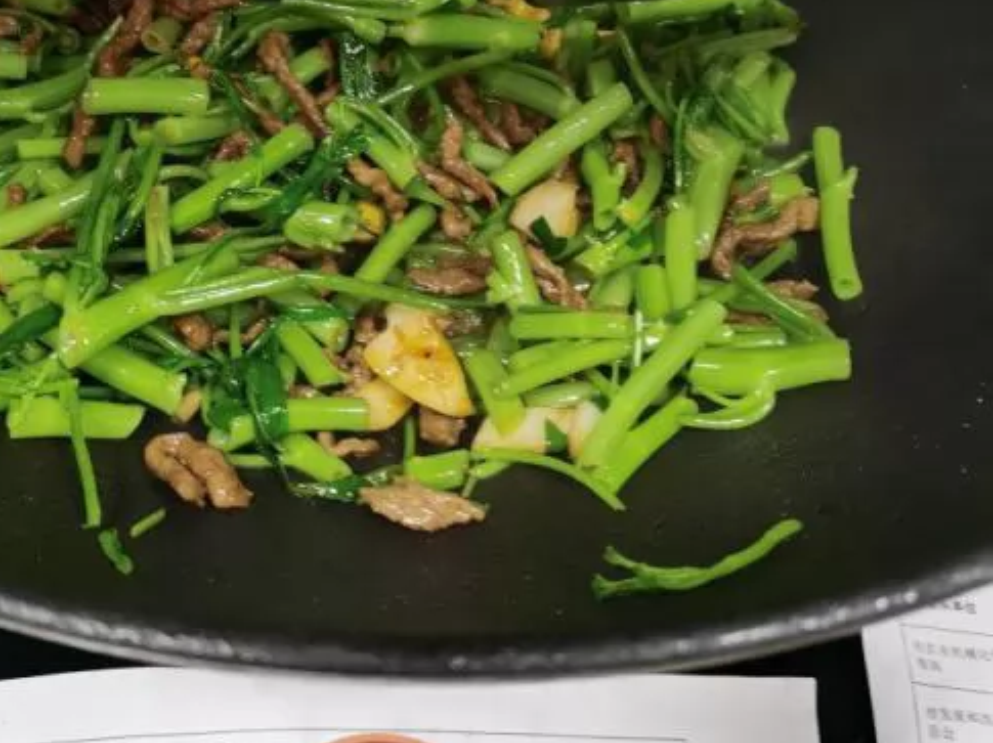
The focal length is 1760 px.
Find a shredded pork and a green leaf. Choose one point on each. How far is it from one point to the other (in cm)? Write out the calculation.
Shredded pork: pixel (420, 506), depth ≈ 43.1 cm
Green leaf: pixel (686, 576), depth ≈ 39.4 cm
Difference in the image plane ≈ 6.0 cm
Depth difference = 43.1 - 39.4 = 3.7 cm
Distance = √(difference in the image plane² + depth difference²) = √(6.0² + 3.7²) = 7.0 cm
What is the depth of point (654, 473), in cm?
44.6
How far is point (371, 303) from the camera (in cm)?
46.8
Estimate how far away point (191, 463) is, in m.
0.434
